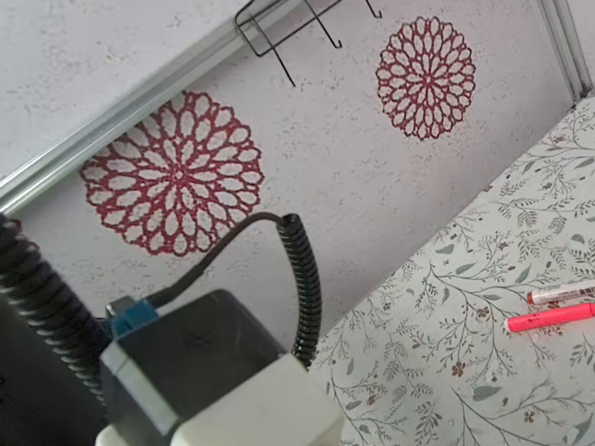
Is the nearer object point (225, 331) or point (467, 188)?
point (225, 331)

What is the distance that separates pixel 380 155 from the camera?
2.562 ft

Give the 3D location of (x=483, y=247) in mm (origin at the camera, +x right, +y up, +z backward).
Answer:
(255, -31, -657)

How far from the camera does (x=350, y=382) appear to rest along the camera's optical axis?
0.64 metres

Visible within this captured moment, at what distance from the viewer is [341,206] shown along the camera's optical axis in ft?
2.59

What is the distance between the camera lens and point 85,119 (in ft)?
2.26

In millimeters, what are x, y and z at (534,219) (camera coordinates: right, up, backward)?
(315, 5, -622)

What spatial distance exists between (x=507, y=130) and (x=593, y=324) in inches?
17.50

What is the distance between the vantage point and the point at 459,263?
2.178 feet

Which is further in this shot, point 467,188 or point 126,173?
point 467,188

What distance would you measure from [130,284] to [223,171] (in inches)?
7.23

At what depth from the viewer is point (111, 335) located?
141 millimetres

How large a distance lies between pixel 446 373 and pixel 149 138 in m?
0.45

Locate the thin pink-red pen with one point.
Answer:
(562, 318)

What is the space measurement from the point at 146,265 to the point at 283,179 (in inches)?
8.08

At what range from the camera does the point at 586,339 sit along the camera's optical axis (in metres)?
0.45

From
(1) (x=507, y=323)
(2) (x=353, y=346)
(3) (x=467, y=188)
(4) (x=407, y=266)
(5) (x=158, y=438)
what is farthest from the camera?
(3) (x=467, y=188)

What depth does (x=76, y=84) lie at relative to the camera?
2.225 feet
